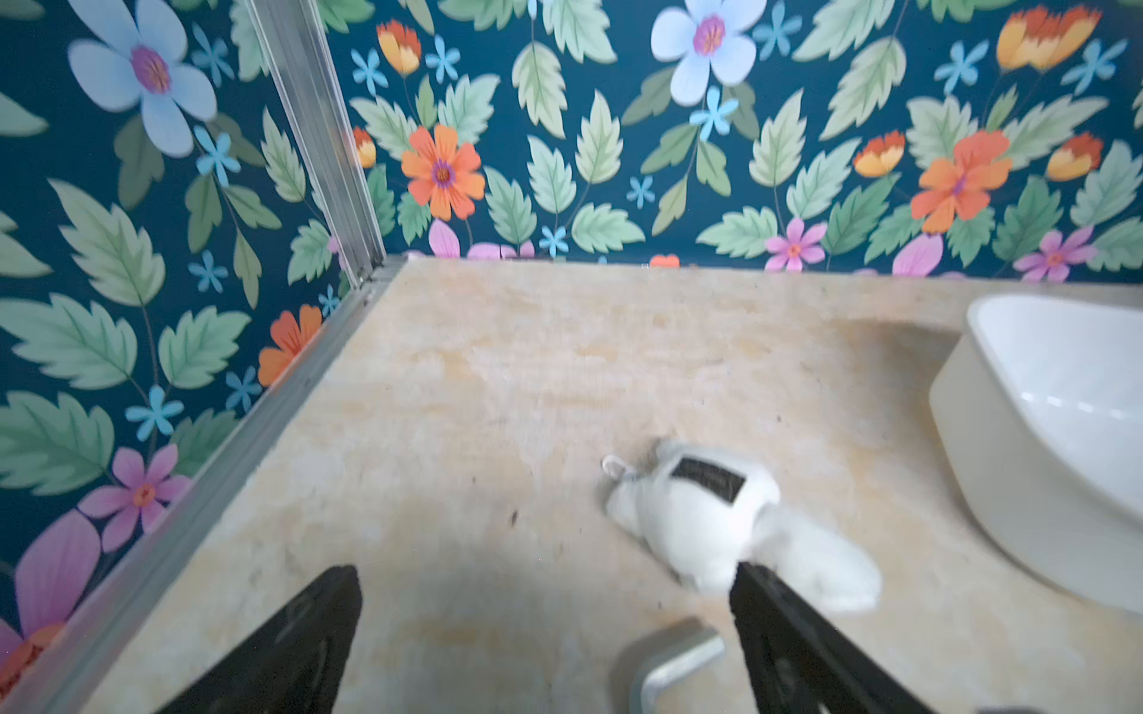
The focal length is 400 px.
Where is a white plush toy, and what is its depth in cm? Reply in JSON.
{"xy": [708, 516], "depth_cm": 17.5}
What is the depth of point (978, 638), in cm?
17.5
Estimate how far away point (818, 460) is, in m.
0.243
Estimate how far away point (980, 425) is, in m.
0.214
